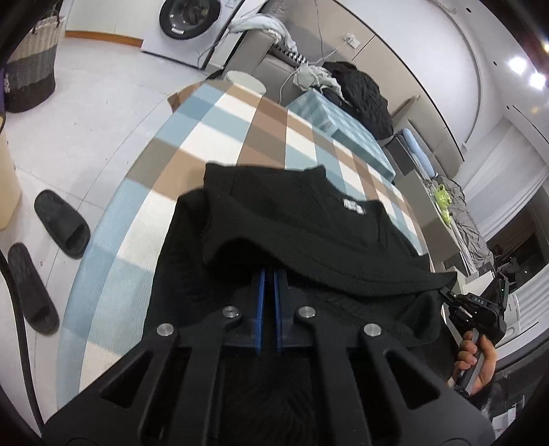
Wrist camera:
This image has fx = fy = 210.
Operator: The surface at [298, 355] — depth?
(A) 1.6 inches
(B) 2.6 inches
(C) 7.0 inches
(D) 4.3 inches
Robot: B
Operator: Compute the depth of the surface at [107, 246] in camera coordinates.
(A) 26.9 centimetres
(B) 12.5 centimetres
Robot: B
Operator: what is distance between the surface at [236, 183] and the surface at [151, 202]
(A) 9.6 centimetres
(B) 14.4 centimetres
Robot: A
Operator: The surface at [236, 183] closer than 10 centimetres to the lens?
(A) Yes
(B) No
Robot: B
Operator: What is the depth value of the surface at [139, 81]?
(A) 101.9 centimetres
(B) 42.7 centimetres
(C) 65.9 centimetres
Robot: A
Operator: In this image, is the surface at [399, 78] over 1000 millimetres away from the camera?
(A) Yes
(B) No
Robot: A
